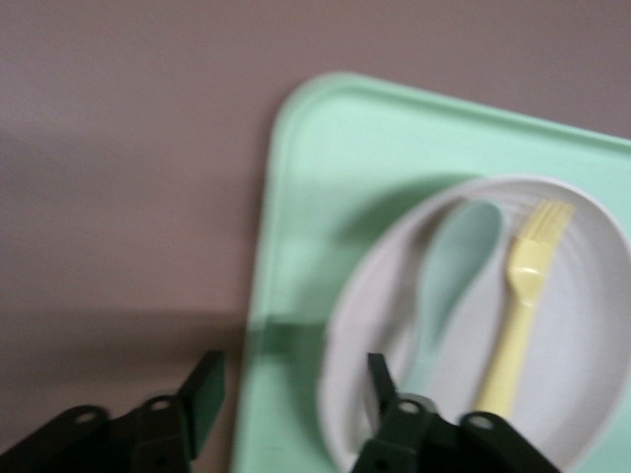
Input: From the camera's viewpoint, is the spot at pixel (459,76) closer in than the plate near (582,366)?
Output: Yes
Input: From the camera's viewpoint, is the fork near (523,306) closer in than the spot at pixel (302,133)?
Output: No
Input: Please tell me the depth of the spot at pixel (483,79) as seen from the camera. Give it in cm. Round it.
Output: The distance from the camera to the spot at pixel (483,79) is 20cm.
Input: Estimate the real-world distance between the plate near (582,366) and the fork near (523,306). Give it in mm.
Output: Measured point to point, the plate near (582,366) and the fork near (523,306) are 65mm apart.
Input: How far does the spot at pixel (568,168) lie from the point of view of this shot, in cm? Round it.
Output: The depth of the spot at pixel (568,168) is 22cm.
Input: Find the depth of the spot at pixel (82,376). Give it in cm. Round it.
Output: The spot at pixel (82,376) lies at roughly 18cm from the camera.
